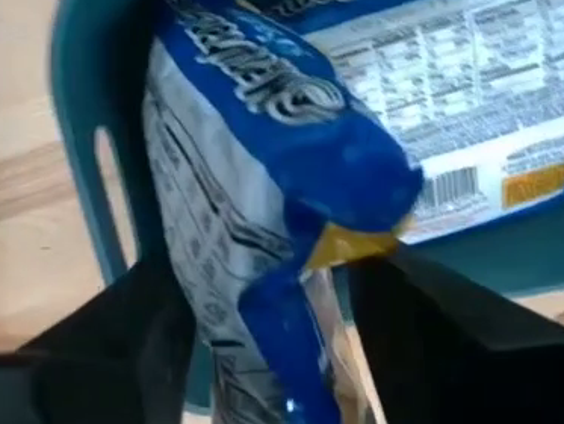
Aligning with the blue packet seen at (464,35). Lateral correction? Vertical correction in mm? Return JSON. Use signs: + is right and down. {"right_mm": 65, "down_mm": -42}
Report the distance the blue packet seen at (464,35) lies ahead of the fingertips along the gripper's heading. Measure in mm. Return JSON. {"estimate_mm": 61}
